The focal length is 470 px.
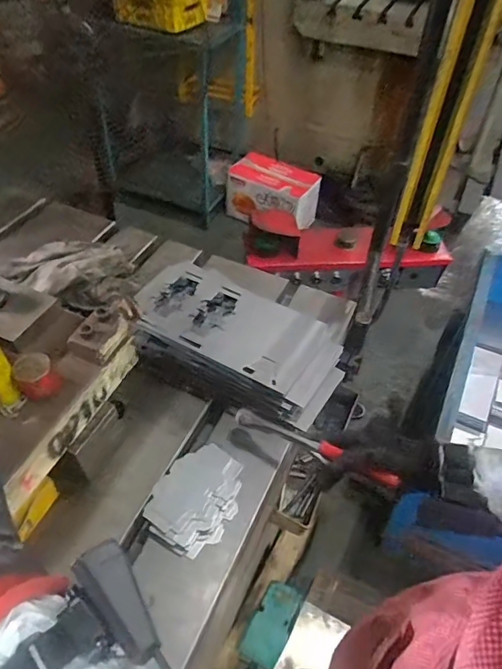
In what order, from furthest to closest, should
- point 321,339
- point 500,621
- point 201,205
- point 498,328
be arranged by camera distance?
point 201,205, point 498,328, point 321,339, point 500,621

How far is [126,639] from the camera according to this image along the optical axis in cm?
27.0

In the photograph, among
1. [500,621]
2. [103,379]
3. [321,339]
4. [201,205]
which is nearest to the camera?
[500,621]

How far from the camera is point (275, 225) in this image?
4.053 feet

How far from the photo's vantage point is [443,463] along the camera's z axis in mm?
485

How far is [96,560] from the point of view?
11.68 inches

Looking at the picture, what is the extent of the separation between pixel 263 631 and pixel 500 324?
1.169 meters

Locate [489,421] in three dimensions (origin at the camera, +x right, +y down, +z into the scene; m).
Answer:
(0.714, 0.260, 1.418)

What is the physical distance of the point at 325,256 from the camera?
127.9 centimetres

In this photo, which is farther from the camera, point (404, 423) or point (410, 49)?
point (410, 49)

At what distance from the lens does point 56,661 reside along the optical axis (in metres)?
0.271

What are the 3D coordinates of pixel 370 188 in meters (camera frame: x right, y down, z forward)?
(0.669, -0.820, 2.664)

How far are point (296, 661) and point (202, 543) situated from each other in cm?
89.3

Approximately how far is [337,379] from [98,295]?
0.421 meters

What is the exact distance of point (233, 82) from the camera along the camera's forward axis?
8.234 ft

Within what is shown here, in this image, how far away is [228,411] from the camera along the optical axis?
0.678 metres

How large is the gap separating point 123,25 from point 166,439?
2.266 metres

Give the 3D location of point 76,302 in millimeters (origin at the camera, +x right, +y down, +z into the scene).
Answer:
(-289, -53, 786)

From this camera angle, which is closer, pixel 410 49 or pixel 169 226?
pixel 410 49

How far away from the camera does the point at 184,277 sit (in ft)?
2.469

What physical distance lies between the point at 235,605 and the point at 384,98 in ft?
8.244

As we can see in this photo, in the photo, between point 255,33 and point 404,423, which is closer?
point 404,423

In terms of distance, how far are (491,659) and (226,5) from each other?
257.8 cm
